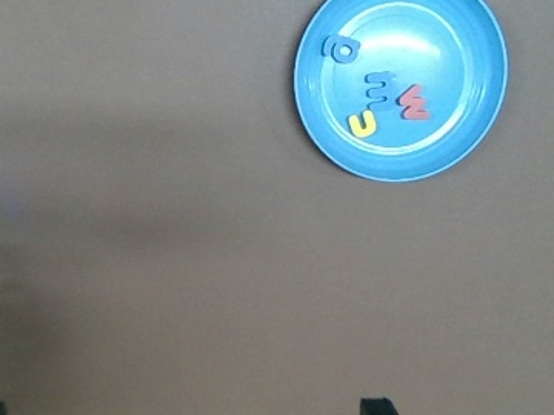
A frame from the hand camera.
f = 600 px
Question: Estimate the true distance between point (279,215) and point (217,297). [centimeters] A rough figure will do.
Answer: 11 centimeters.

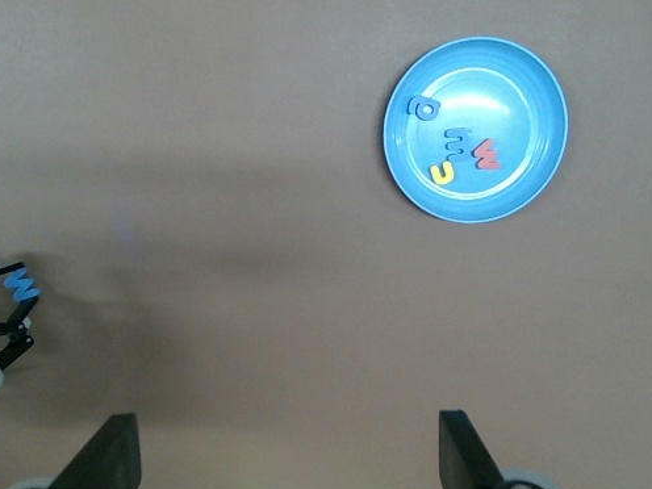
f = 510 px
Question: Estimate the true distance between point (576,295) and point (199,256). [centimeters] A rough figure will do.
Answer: 45 centimeters.

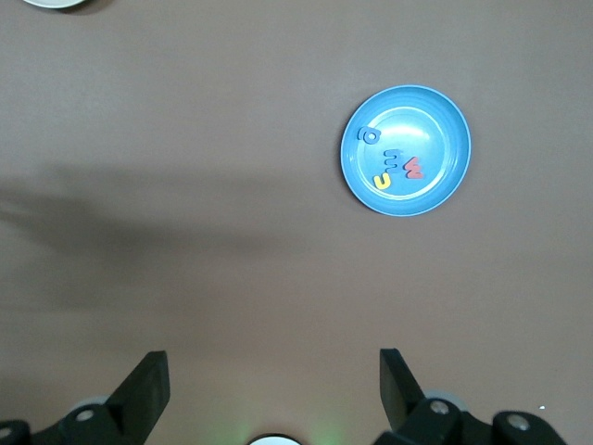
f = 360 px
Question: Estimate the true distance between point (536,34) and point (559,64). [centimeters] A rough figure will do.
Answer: 6 centimeters.

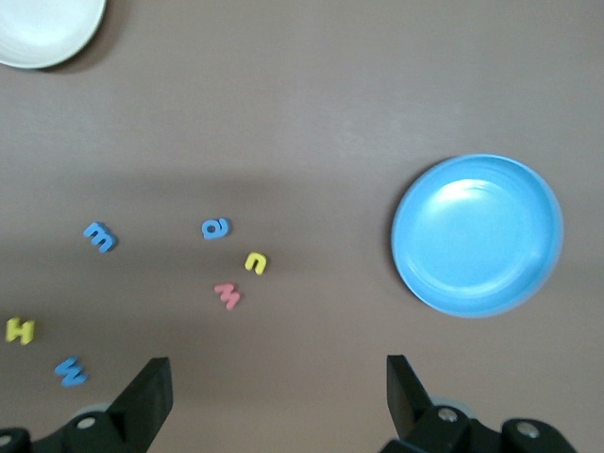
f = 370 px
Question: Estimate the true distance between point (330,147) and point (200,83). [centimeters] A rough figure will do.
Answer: 17 centimeters.

